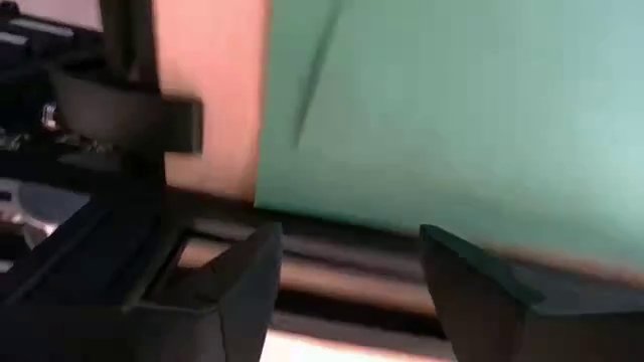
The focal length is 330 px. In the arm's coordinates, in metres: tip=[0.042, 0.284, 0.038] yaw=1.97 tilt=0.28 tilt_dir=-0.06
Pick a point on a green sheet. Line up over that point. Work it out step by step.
Green sheet: at (461, 127)
Spot straight below the gripper: (360, 162)
Error right in the picture ≈ 0.040 m
Error up in the picture ≈ 0.019 m
Picture right, in the arm's axes = (cos(yaw), sin(yaw)) = (cos(1.97), sin(1.97)) = (-0.389, 0.921)
Picture up, in the arm's axes = (-sin(yaw), cos(yaw)) = (-0.921, -0.389)
Move = error right * picture right + error up * picture up = 0.040 * (-0.389, 0.921) + 0.019 * (-0.921, -0.389) = (-0.033, 0.029) m
New position = tip + move = (0.042, 0.284) + (-0.033, 0.029) = (0.009, 0.313) m
Length of the move = sqrt((-0.033)^2 + 0.029^2) = 0.044 m
Lined up before the move (within 0.02 m)? 0.044 >= 0.02, so no
